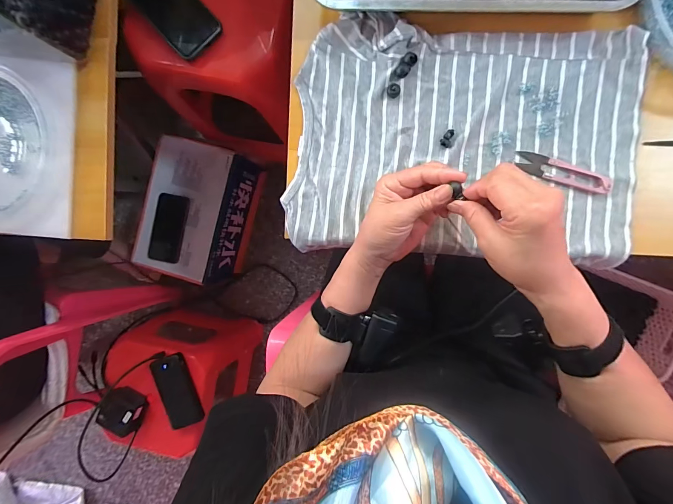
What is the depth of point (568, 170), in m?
0.365
